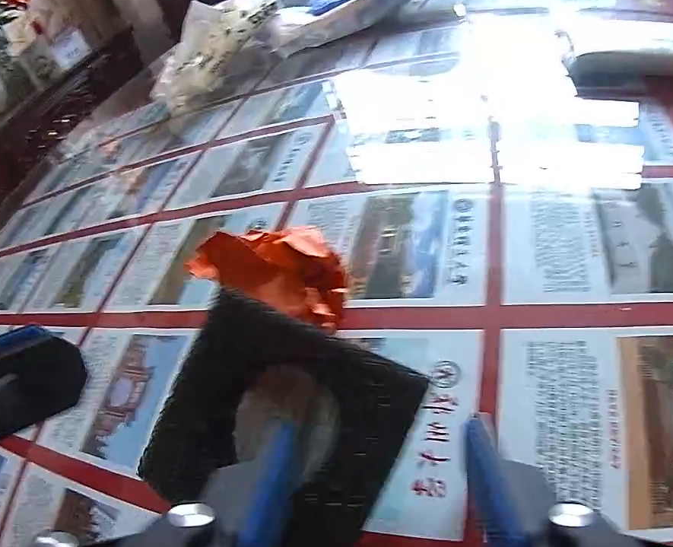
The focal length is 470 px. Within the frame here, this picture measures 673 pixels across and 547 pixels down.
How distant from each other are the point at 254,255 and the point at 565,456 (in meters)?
0.117

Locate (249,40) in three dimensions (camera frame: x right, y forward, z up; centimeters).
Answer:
(-9.3, 43.5, 24.1)

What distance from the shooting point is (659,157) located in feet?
0.593

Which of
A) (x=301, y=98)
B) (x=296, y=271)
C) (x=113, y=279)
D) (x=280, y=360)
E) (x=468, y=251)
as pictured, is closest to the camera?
(x=280, y=360)

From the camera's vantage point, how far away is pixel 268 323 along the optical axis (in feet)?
0.401

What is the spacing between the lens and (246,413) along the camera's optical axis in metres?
0.120

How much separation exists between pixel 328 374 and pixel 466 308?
0.228 ft

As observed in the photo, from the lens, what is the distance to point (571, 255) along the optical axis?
161 mm

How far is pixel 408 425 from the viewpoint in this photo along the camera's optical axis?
0.106 m

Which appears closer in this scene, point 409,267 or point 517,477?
point 517,477

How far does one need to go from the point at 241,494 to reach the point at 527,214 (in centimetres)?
15.6

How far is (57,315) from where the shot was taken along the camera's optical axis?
0.849 feet

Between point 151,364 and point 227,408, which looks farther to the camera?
point 151,364

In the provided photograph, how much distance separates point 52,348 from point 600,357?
0.509 ft

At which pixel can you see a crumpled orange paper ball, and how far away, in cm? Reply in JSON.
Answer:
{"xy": [287, 265], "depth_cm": 15.9}

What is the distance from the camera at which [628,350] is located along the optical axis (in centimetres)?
12.7

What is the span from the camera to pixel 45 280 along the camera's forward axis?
300 millimetres

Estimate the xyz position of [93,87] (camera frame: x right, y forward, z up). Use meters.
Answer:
(-0.961, 1.552, 0.738)
